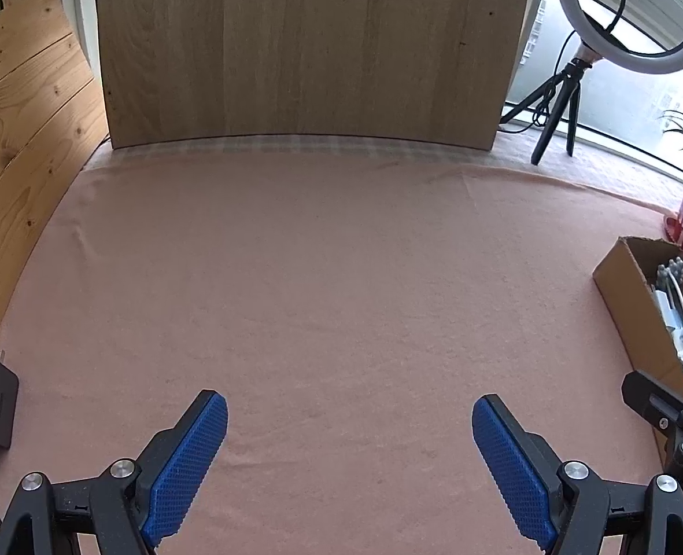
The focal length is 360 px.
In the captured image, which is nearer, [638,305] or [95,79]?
[638,305]

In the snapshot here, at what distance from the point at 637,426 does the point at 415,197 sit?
1.099ft

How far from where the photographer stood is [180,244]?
0.304m

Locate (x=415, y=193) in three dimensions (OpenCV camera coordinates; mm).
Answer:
(81, -94, 380)

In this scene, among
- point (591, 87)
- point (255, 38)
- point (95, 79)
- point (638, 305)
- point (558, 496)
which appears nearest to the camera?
point (558, 496)

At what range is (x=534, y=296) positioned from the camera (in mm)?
308

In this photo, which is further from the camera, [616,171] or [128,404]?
[616,171]

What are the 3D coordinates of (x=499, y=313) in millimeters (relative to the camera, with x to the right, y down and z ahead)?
(139, 31, 291)

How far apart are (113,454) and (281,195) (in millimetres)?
282

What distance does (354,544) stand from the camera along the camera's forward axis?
0.173m

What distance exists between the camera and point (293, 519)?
7.07 inches

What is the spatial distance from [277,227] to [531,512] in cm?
30.4

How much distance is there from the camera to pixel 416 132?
45.0 cm

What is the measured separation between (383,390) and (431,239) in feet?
0.532

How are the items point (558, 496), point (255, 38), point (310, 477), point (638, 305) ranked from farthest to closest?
point (255, 38), point (638, 305), point (310, 477), point (558, 496)

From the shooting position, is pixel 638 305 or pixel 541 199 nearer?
pixel 638 305

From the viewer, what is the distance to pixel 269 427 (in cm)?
21.5

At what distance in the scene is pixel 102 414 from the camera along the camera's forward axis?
0.201 meters

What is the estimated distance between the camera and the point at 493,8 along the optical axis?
330 millimetres

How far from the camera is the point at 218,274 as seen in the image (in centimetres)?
28.7

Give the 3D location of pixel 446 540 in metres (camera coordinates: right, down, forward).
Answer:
(0.067, 0.168, 0.175)

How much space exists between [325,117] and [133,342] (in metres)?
0.346

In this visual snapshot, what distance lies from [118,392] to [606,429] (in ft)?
1.310
